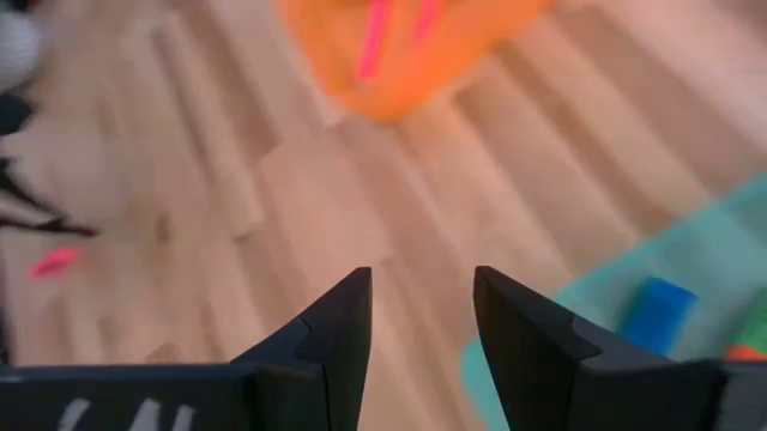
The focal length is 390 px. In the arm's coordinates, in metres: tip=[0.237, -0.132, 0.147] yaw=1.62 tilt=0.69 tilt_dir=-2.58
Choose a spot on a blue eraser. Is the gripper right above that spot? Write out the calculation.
Blue eraser: pixel (664, 301)
Spot straight below the gripper: (499, 296)
Offset right in the image ≈ 0.089 m
Offset up in the image ≈ -0.003 m
Image right, in the arm's axes = (cos(yaw), sin(yaw)) = (cos(1.62), sin(1.62)) = (-0.049, 0.999)
Image up, in the arm's axes = (-sin(yaw), cos(yaw)) = (-0.999, -0.049)
Move = offset right × image right + offset up × image up = 0.089 × (-0.049, 0.999) + (-0.003) × (-0.999, -0.049) = (-0.001, 0.089) m
Goal = tip + move = (0.237, -0.132) + (-0.001, 0.089) = (0.236, -0.043) m
Distance to move = √((-0.001)² + 0.089²) = 0.089 m
Lined up (within 0.02 m)? 0.089 ≥ 0.02, so no
